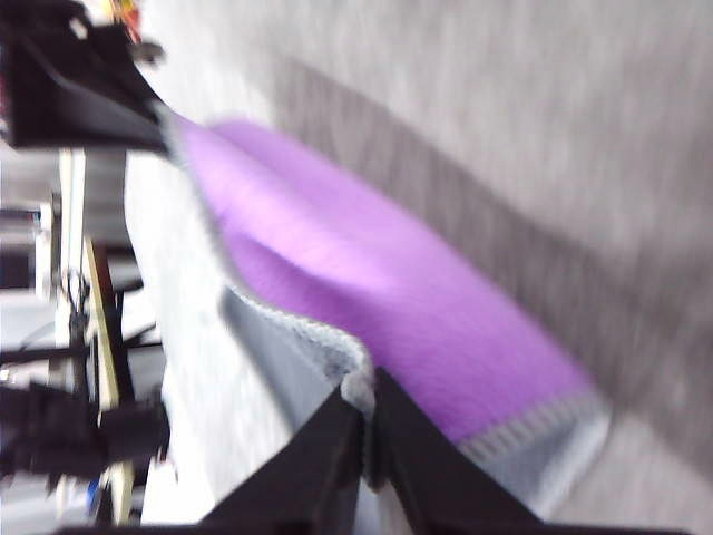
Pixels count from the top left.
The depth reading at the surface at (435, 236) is 175 mm.
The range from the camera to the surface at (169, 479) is 520 mm.
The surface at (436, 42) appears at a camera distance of 179 mm.
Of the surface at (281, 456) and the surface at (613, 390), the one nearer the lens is the surface at (281, 456).
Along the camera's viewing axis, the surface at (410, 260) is 165 mm out.
